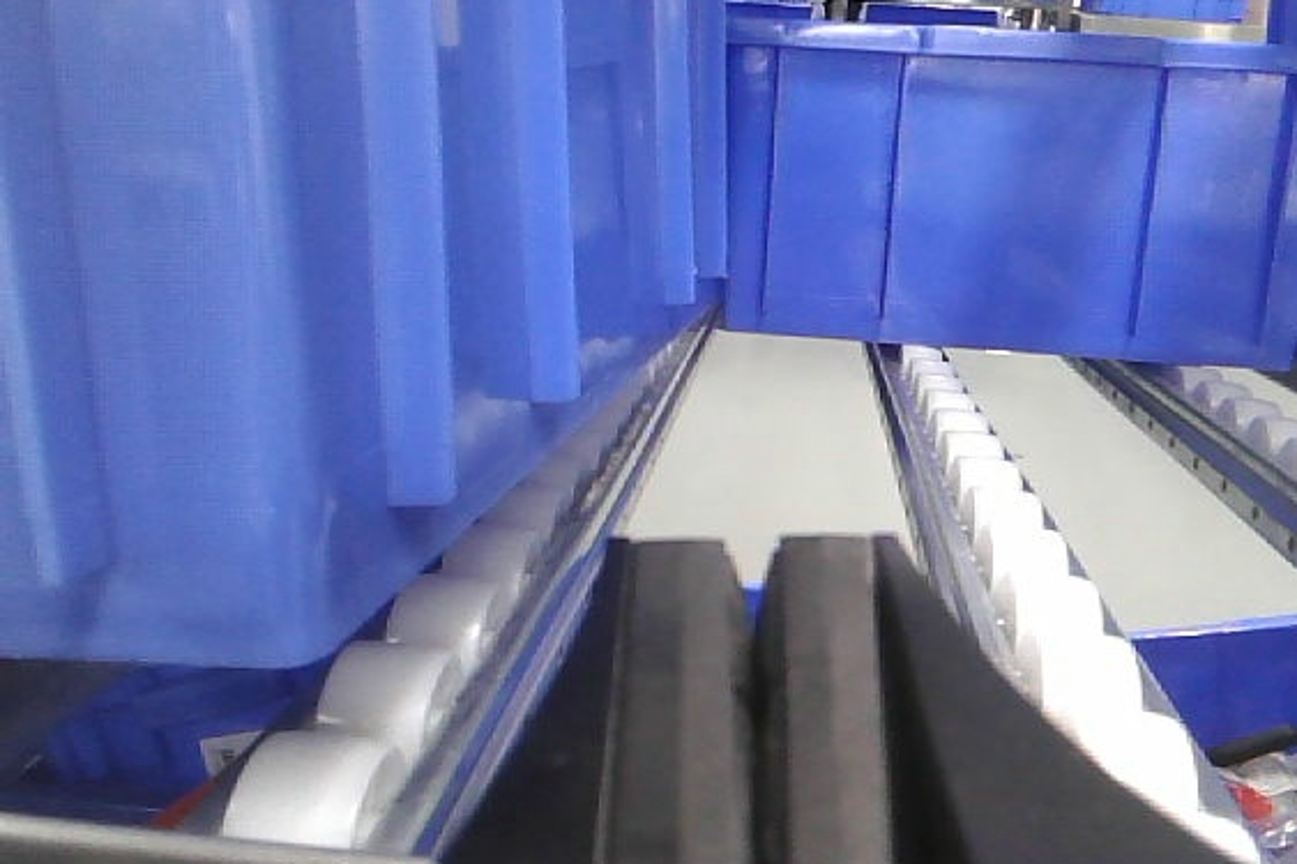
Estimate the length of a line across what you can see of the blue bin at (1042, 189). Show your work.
Actual size: about 16.5 cm
Edge pixels: (1031, 349), (1053, 34)
Size in the image = sqrt((1053 - 1031)^2 + (349 - 34)^2) = 316 px
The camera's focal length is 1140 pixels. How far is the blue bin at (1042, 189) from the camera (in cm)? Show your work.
Distance = focal length * actual size / size in the image = 1140 * 16.5 / 316 = 59.5 cm
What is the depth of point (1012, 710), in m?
0.081
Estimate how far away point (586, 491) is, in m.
0.411
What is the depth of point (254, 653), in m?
0.198
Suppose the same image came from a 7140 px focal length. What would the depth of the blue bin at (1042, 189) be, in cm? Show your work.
Distance = focal length * actual size / size in the image = 7140 * 16.5 / 316 = 372.8 cm
